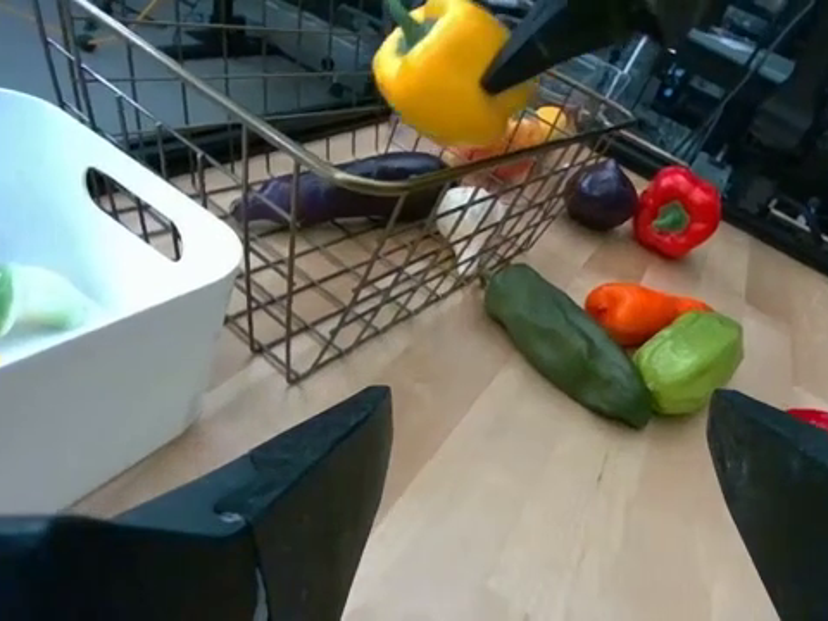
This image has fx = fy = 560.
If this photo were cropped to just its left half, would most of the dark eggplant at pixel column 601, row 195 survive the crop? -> no
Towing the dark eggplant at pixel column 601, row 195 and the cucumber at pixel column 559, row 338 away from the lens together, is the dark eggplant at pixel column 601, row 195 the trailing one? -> no
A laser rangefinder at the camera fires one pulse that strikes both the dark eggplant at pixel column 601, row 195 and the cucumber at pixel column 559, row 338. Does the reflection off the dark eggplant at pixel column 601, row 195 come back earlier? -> no
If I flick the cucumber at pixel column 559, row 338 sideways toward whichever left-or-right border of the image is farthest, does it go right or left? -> left
